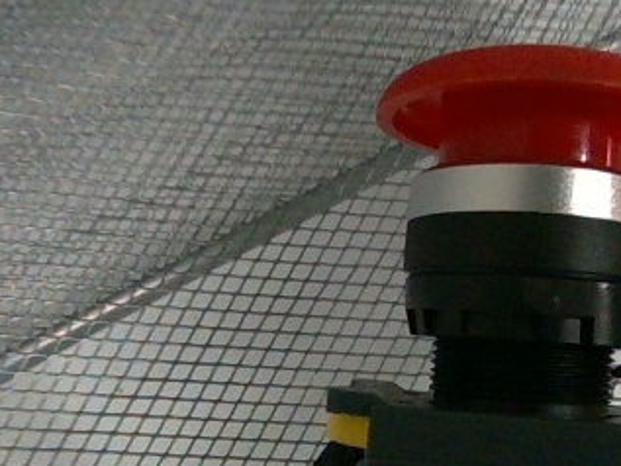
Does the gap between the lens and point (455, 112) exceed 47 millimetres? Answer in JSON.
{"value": true}
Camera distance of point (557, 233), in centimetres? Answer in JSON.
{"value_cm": 7.7}
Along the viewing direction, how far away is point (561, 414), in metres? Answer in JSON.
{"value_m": 0.075}
